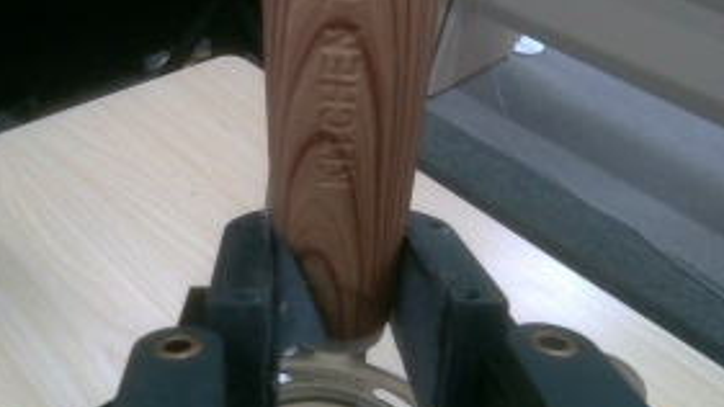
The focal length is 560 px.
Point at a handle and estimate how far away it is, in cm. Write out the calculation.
Position in the image: (354, 104)
Opposite edges: (269, 124), (421, 124)
Apparent span = 421 - 269 = 152 px
Real span ≈ 2.3 cm
Distance from the camera = focal length × real span / apparent span = 560 × 2.3 / 152 = 8.5 cm
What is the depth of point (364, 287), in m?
0.09
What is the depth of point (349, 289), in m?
0.09
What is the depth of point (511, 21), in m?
1.71
